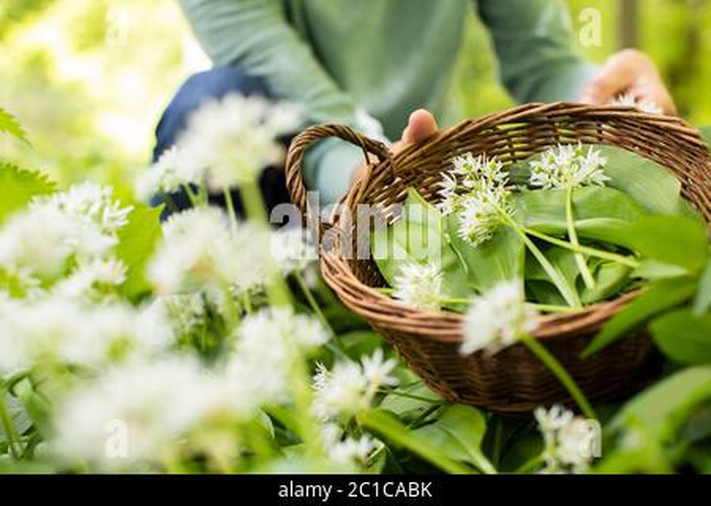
the basket rim at (452, 321) depth from viewpoint	98.1cm
the green stem at (263, 220) depth from viewpoint	93.9cm
the basket handle at (312, 138) camera range	118.8cm
distance camera to the surface at (65, 331)	85.7cm
nearest to cam (the surface at (269, 15)|the surface at (419, 177))	the surface at (419, 177)
distance from camera to the surface at (526, 253)	116.6cm
